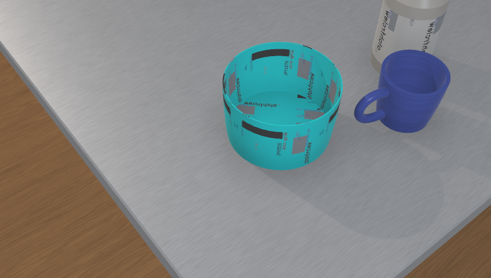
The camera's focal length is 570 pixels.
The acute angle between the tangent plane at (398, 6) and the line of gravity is 0°.
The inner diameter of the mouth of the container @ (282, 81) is 4.6 inches.
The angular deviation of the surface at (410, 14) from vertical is 0°.
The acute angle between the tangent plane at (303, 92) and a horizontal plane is 84°.
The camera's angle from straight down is 40°.
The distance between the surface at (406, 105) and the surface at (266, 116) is 5.8 inches.
